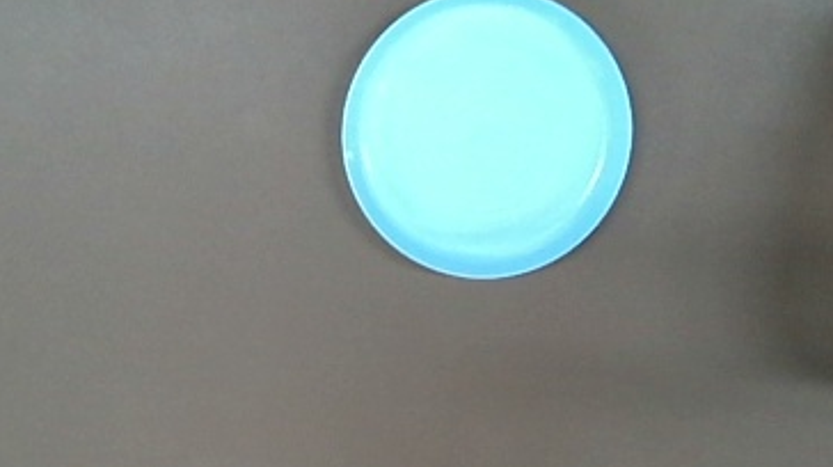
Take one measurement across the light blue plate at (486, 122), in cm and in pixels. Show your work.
True size ≈ 18.6 cm
Edges: (342, 132), (630, 132)
Apparent size = 630 - 342 = 288 px
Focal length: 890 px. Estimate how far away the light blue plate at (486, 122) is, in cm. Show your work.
Distance from the camera = focal length × true size / apparent size = 890 × 18.6 / 288 = 57.5 cm
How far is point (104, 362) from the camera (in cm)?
63.9
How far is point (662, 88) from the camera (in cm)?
57.7
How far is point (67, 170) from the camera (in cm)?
61.3
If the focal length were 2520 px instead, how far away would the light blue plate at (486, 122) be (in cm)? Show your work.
Distance from the camera = focal length × true size / apparent size = 2520 × 18.6 / 288 = 162.8 cm
